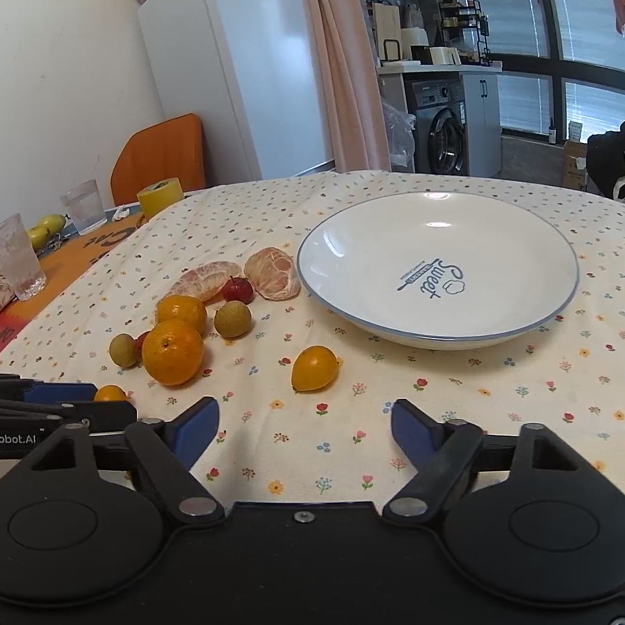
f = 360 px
Since the yellow fruit at (x=314, y=368) won't move, the plate at (x=548, y=250) must go to the left in the image to meet it.
Toward the yellow fruit at (x=314, y=368), the plate at (x=548, y=250) must move in the image in this vertical direction: down.
